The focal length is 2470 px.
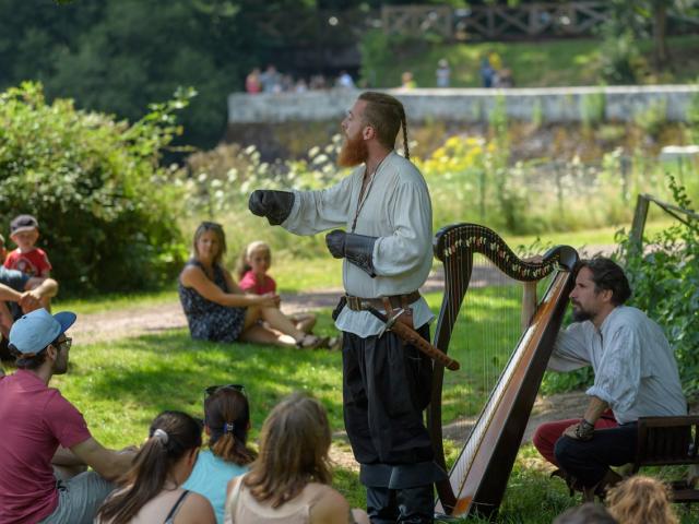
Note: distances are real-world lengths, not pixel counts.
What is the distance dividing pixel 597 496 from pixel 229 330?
873 centimetres

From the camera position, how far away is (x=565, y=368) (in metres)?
10.1

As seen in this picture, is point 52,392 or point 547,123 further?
point 547,123

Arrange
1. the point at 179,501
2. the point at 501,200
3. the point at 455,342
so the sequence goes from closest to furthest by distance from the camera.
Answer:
the point at 179,501, the point at 455,342, the point at 501,200

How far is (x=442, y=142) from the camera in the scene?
66125 millimetres

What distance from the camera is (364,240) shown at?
8907 millimetres

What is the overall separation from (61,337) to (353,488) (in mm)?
2883

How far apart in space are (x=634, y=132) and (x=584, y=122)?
2036 millimetres

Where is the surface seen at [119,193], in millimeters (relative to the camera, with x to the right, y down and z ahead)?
(-2384, -708, 25562)

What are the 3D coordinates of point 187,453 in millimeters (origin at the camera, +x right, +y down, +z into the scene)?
(-512, 605, 7776)

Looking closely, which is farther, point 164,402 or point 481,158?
point 481,158

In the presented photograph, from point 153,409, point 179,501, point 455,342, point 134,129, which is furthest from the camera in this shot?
point 134,129

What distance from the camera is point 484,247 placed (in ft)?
29.2

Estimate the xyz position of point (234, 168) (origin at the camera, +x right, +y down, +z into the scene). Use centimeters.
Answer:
(-158, -128, 3389)

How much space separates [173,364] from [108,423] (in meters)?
2.63

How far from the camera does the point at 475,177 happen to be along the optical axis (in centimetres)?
3381

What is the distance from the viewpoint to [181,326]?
21.0m

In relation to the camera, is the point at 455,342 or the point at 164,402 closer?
the point at 164,402

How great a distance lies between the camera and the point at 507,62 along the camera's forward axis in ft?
259

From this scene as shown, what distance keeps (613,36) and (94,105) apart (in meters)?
16.4

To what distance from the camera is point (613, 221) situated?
34193 millimetres

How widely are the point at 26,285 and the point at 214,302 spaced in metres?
1.78

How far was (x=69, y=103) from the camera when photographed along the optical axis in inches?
1023
